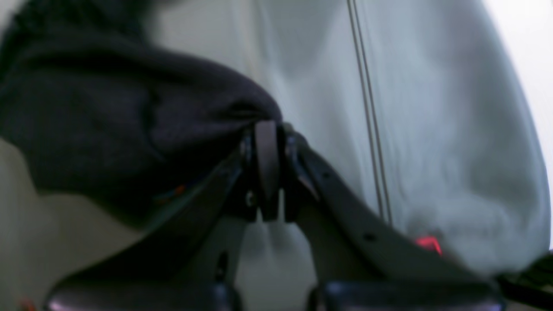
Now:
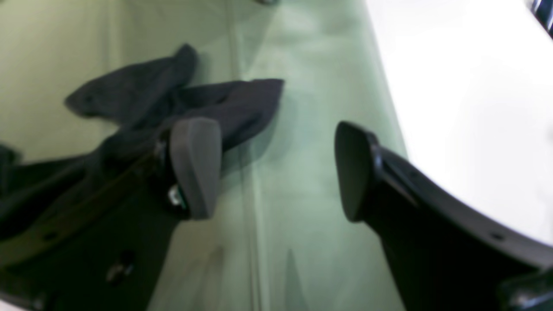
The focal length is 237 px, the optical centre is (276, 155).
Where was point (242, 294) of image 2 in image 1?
[364, 126]
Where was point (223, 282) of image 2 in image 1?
[347, 116]
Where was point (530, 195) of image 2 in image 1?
out of view
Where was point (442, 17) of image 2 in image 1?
out of view
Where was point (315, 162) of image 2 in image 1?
[422, 25]
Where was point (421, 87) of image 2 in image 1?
out of view
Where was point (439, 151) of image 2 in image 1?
[524, 24]
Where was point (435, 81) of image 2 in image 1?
out of view
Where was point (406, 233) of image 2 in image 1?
on the gripper
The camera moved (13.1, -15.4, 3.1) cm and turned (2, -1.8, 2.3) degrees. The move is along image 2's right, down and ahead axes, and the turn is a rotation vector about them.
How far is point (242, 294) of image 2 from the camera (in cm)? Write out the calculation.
Match in image 1: (364, 126)
Lens distortion: small
Corrected for the turn = (364, 126) rotated by (-2, 1.8, -2.3) degrees = (371, 130)
Parallax in y = 130 − 294 = -164 px
Pixels from centre = 130 − 155 = -25 px
Depth = (focal length × move down − pixels from centre × move ahead) ÷ parallax = (237 × (-15.4) − (-25) × 3.1) ÷ (-164) = (-3649.8 − (-77.5)) ÷ (-164) = -3572.3 ÷ (-164) = 21.8 cm
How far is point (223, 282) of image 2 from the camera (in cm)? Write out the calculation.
Match in image 1: (347, 116)
Lens distortion: small
Corrected for the turn = (347, 116) rotated by (-2, 1.8, -2.3) degrees = (353, 121)
Parallax in y = 121 − 282 = -161 px
Pixels from centre = 121 − 155 = -34 px
Depth = (focal length × move down − pixels from centre × move ahead) ÷ parallax = (237 × (-15.4) − (-34) × 3.1) ÷ (-161) = (-3649.8 − (-105.4)) ÷ (-161) = -3544.4 ÷ (-161) = 22.0 cm
